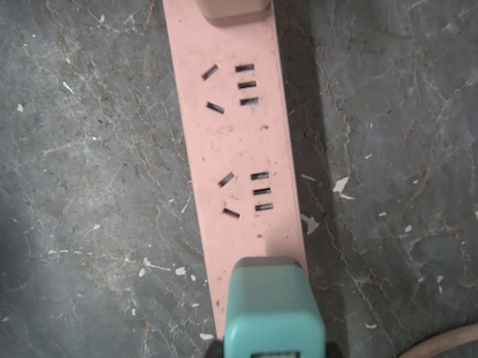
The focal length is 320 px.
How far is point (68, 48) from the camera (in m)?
0.155
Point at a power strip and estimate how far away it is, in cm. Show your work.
Location: (228, 75)
Edge pixels: (182, 118), (285, 102)
Apparent size = √((285 − 182)² + (118 − 102)²) = 104 px
Actual size ≈ 4.2 cm
Depth = focal length × actual size ÷ apparent size = 320 × 4.2 ÷ 104 = 12.9 cm
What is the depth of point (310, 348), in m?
0.078
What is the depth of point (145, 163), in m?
0.162
